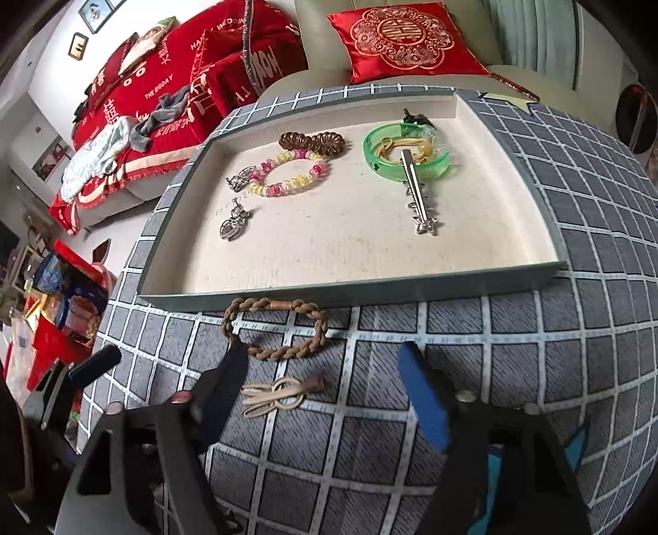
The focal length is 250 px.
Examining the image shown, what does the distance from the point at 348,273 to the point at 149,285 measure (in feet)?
0.52

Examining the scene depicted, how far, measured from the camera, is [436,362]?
121mm

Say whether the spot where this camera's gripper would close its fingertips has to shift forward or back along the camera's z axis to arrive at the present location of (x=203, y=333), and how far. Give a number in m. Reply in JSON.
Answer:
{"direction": "forward", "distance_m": 0.040}

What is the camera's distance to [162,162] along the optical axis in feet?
2.82

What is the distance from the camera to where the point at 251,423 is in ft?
0.43

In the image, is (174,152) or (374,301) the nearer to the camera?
(374,301)

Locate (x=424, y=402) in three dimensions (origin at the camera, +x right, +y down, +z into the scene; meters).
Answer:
(0.037, 0.043, 0.078)

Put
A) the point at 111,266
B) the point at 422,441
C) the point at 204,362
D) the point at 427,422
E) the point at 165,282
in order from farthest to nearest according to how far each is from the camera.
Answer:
the point at 111,266
the point at 165,282
the point at 204,362
the point at 422,441
the point at 427,422

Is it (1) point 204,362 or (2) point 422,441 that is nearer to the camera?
(2) point 422,441

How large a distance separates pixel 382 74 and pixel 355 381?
28.88 inches

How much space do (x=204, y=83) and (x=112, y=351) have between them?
2.645 feet

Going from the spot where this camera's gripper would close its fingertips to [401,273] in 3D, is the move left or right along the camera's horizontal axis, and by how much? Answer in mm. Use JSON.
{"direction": "right", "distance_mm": 46}

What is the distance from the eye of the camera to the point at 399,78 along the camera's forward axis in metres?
0.49

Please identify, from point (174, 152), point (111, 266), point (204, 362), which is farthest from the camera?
point (111, 266)

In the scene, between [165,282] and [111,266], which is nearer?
[165,282]

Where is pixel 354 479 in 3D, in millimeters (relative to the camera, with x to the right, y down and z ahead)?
(17, 105, 103)

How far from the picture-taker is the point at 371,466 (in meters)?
0.10

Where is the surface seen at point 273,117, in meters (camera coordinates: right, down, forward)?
(-0.054, -0.179, 0.233)

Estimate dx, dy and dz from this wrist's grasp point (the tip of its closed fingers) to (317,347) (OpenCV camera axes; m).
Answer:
(-0.004, 0.001, 0.010)

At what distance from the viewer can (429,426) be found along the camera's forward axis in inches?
2.74

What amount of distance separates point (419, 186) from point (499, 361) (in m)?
0.12

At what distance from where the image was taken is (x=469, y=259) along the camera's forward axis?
0.452 feet

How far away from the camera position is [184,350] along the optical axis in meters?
0.17

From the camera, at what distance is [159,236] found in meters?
0.19

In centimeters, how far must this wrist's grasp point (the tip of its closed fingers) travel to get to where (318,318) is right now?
1.8

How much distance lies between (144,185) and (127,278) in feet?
3.87

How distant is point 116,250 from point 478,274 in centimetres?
199.3
